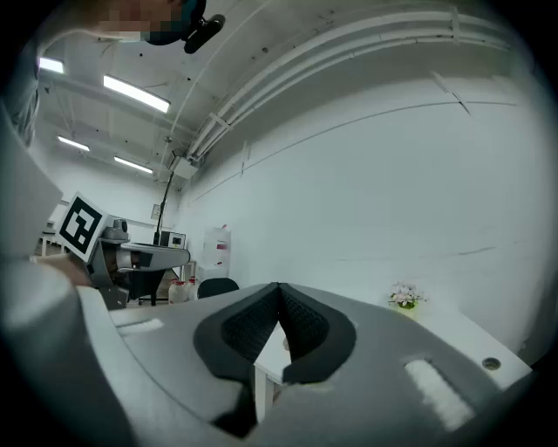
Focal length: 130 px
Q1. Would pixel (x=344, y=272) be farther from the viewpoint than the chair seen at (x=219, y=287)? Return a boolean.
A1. False

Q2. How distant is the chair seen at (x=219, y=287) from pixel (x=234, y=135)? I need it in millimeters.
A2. 2637 millimeters

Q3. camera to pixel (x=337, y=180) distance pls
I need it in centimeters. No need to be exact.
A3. 87 centimeters

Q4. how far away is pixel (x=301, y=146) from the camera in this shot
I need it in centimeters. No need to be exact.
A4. 116 centimeters

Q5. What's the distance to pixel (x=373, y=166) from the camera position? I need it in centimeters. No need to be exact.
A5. 73 centimeters

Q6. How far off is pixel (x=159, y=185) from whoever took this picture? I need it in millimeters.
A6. 3669 millimeters

